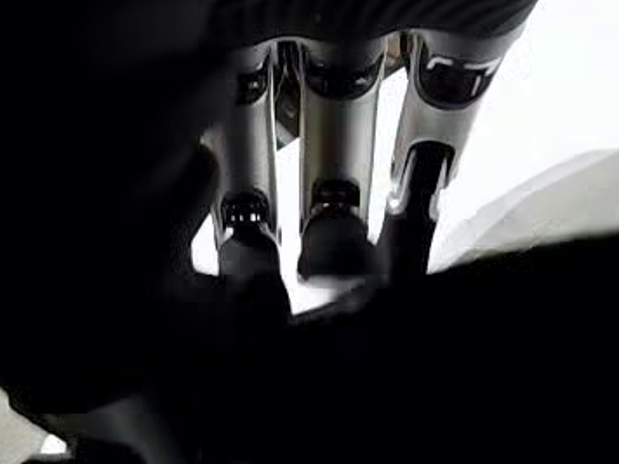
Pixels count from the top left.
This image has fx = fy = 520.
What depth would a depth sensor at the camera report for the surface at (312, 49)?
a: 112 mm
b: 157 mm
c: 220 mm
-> a
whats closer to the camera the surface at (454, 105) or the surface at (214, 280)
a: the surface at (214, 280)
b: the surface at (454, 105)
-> a
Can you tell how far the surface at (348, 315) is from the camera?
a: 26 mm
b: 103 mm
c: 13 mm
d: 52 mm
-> b
